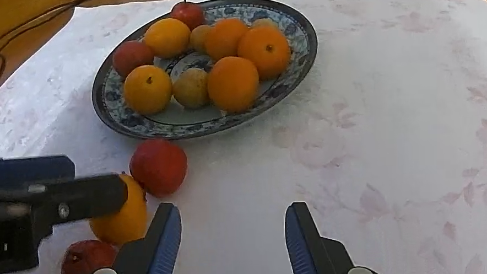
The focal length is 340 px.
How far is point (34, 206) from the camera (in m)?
0.10
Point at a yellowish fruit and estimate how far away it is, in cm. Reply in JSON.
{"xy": [189, 89], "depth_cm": 21.7}
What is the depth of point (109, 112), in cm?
23.3
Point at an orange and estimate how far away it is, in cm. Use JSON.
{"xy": [232, 84], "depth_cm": 20.1}
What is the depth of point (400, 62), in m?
0.23
